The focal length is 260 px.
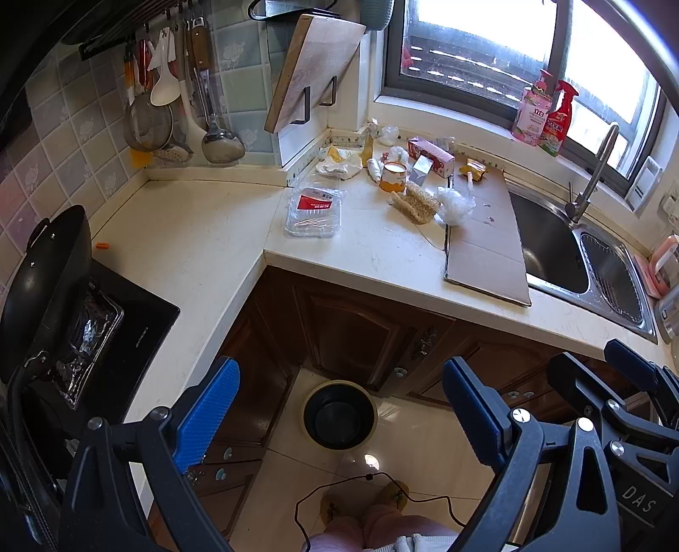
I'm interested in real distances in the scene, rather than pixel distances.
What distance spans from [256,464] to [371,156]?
1.00 meters

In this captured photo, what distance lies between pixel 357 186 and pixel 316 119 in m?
0.23

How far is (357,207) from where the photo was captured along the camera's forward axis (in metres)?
0.48

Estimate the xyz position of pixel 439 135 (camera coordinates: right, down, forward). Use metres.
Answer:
(0.297, -0.448, 0.633)

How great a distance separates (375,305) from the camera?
1.477 ft

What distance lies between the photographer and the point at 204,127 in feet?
1.35

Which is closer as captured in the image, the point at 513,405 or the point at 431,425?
the point at 513,405

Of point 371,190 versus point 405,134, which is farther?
point 405,134

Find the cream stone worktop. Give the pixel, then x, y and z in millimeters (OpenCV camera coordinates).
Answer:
(191, 237), at (-284, -98, 443)

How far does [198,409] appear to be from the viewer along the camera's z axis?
7.3 centimetres

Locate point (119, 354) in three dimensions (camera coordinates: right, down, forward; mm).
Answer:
(-346, 104, 296)

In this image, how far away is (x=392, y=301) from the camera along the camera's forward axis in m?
0.42

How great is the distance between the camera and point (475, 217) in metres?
0.47

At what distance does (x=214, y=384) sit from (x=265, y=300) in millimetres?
444

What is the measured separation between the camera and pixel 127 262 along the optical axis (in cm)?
41.4

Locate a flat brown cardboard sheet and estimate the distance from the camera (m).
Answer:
[486,246], 0.421 m

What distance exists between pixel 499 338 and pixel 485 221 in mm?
232

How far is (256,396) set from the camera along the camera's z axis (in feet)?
2.03

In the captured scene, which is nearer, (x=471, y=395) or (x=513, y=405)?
(x=471, y=395)
